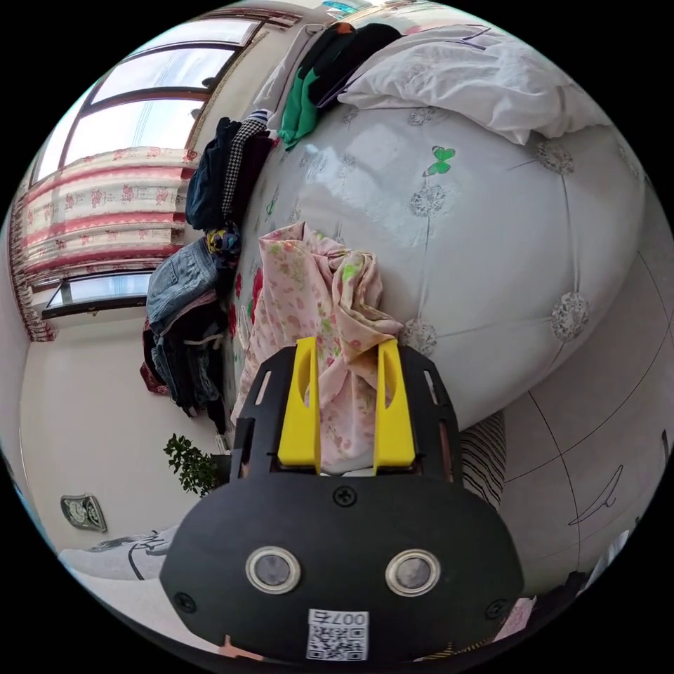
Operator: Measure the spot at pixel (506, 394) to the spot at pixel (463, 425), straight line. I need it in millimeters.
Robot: 53
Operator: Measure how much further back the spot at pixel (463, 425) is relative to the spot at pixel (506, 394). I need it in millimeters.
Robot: 31
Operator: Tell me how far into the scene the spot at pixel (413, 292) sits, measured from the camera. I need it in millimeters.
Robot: 172
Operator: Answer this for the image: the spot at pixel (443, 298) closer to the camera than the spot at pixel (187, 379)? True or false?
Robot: true
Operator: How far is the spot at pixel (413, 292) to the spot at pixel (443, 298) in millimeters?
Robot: 29
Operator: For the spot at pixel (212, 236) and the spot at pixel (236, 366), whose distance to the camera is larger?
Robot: spot at pixel (236, 366)
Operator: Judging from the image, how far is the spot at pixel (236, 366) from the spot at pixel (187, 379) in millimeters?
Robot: 508
